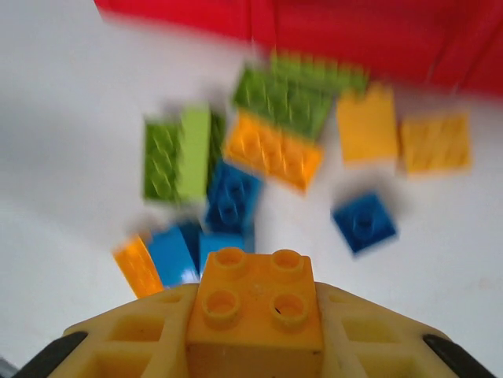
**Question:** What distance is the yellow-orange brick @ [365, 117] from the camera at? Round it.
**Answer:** I'd estimate 18 cm.

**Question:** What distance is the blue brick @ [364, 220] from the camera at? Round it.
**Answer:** I'd estimate 20 cm.

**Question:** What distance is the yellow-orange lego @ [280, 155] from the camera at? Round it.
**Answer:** I'd estimate 21 cm.

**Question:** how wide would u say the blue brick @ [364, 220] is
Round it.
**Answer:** Roughly 3 cm.

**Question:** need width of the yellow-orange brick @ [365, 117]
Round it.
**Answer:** That'd be about 3 cm.

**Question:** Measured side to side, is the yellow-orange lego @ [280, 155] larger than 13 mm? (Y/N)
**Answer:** Y

